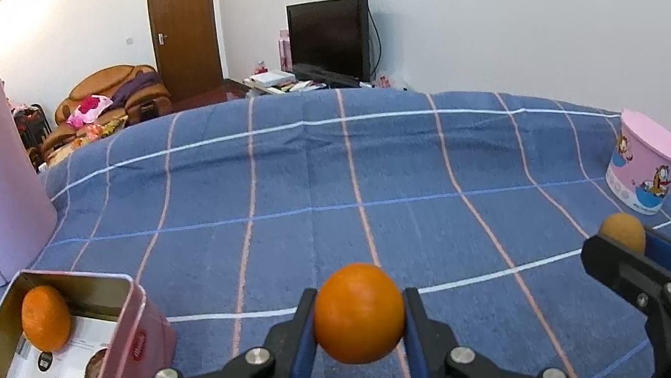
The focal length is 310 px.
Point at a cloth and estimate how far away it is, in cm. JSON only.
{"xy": [163, 203], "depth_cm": 24.6}
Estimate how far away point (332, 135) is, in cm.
27.2
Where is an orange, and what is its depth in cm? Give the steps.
Location: (359, 315)
Opposite edges: (313, 313), (404, 313)
Size in pixels = 404 − 313 = 91 px
Actual size ≈ 3.1 cm
Distance = focal length × actual size / size in pixels = 310 × 3.1 / 91 = 10.6 cm
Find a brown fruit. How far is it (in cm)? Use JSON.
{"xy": [622, 228], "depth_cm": 9.2}
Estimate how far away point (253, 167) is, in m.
0.262
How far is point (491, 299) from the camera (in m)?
0.172
